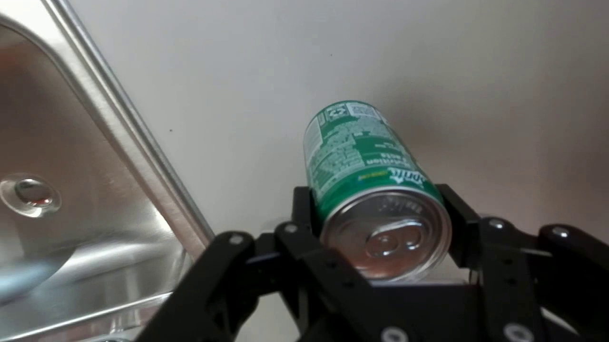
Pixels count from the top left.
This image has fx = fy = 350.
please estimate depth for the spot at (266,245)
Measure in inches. I'd say 4.7 in.
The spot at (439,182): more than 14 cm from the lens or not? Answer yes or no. Yes
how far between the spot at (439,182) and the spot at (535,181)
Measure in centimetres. Best guess: 9.8 cm.
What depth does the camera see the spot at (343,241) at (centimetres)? The depth is 14.2 cm.
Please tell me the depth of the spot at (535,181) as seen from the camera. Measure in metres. Depth: 0.342 m.
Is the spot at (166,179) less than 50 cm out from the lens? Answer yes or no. Yes
